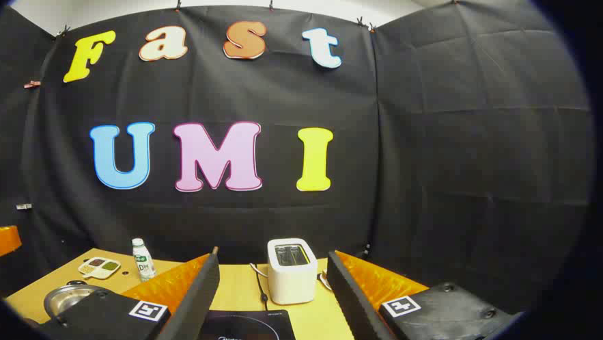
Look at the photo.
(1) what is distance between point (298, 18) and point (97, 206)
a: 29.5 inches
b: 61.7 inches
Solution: b: 61.7 inches
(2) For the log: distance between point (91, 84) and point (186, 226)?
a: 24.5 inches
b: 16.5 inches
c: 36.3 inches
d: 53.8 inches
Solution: c: 36.3 inches
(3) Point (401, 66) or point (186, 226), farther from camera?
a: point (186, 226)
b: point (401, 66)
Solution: b: point (401, 66)
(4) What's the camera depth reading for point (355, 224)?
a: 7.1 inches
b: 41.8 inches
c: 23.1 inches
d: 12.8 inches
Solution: b: 41.8 inches
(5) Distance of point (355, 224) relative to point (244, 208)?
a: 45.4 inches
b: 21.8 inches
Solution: b: 21.8 inches
